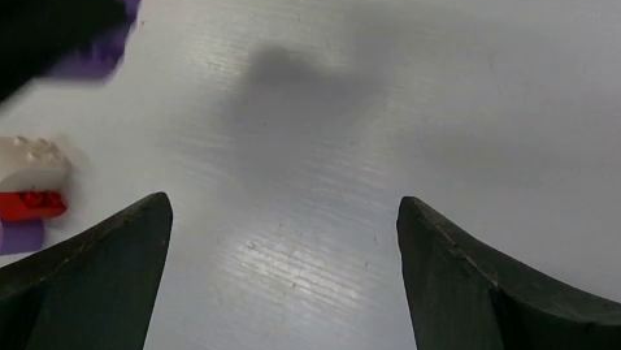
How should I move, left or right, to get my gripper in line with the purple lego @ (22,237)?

Left

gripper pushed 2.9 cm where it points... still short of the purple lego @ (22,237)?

Yes

